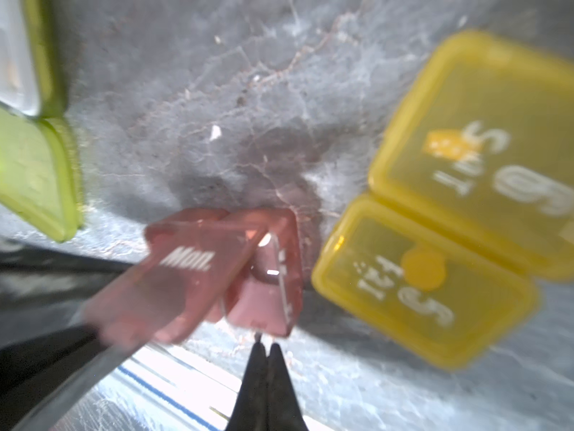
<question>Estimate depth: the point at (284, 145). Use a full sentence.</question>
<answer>The z-distance from the camera to the point at (284, 145) is 8.3 cm.</answer>
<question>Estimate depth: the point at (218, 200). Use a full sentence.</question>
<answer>The z-distance from the camera to the point at (218, 200) is 10.2 cm.</answer>
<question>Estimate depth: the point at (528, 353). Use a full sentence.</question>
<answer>The z-distance from the camera to the point at (528, 353) is 7.9 cm.</answer>
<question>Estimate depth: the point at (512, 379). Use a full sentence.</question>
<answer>The z-distance from the camera to the point at (512, 379) is 8.3 cm.</answer>
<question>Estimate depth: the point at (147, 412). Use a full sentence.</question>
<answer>The z-distance from the camera to the point at (147, 412) is 20.5 cm.</answer>
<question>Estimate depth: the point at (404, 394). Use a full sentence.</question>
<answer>The z-distance from the camera to the point at (404, 394) is 10.1 cm.</answer>
